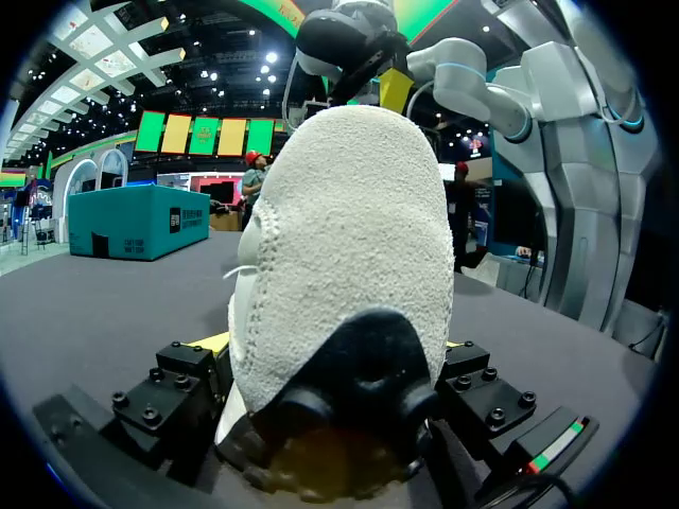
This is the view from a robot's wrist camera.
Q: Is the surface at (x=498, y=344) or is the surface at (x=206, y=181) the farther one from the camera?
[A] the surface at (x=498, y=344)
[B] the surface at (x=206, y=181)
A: B
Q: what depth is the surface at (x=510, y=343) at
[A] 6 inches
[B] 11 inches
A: A
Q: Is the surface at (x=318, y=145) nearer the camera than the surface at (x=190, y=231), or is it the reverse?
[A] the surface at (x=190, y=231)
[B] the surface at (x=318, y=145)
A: B
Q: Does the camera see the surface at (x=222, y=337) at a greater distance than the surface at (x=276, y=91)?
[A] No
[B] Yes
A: A
